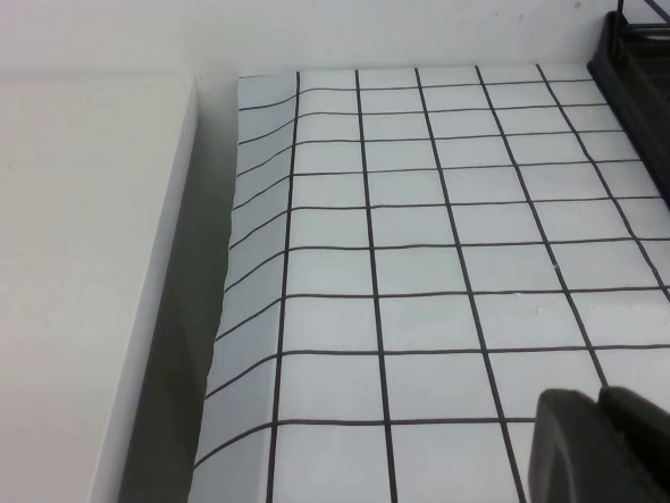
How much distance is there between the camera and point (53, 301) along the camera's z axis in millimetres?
393

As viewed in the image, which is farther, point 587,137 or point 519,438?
point 587,137

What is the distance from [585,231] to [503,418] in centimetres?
15.7

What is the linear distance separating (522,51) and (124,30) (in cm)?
33.9

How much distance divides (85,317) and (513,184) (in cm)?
29.0

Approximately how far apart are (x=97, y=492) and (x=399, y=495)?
0.439 ft

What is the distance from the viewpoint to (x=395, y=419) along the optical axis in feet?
1.10

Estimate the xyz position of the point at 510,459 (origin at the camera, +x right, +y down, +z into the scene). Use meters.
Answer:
(0.081, 0.096, 0.321)

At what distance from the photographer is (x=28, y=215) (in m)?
0.46

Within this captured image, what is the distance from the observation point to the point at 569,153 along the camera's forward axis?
0.51 m

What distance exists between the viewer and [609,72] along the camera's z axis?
0.56 metres

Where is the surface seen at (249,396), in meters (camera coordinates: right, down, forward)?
(-0.044, 0.075, 0.356)

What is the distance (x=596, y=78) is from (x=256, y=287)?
35.4cm

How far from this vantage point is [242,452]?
331mm

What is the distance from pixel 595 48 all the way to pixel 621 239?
0.24m

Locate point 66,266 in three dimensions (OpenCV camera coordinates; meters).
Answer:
(-0.162, 0.009, 0.417)

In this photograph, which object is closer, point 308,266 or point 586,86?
point 308,266

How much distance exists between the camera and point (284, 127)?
1.800ft

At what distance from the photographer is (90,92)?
1.960ft

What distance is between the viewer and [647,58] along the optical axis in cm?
57.6

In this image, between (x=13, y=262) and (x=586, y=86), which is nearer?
(x=13, y=262)
